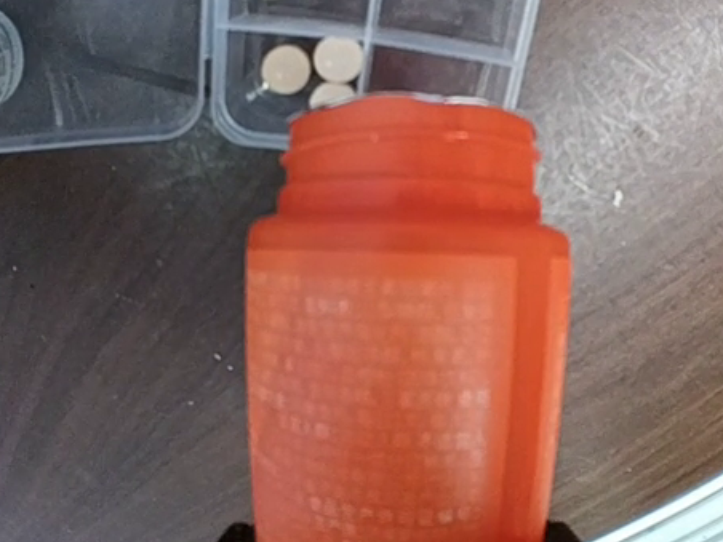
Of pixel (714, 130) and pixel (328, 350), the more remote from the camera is pixel (714, 130).
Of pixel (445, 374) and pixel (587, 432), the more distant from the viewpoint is pixel (587, 432).
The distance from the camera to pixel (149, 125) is 132 mm.
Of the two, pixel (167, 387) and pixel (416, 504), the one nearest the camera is pixel (416, 504).
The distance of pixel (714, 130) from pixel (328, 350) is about 120 mm.
